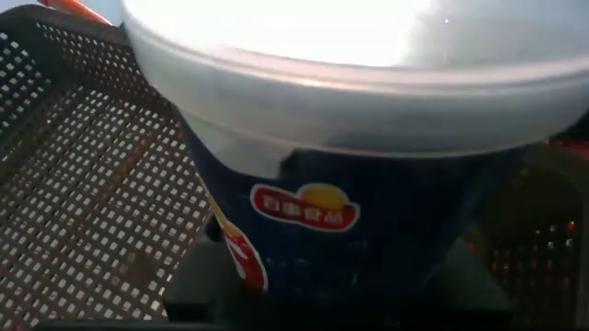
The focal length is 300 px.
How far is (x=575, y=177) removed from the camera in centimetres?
16.7

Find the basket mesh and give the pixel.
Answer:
(82,203)

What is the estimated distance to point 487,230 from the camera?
22.1 centimetres

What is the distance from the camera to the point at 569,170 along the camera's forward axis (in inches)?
6.65

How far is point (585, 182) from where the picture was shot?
16.6 cm

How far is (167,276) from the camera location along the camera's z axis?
241 millimetres

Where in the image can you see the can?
(349, 221)

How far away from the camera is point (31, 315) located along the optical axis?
0.236 m
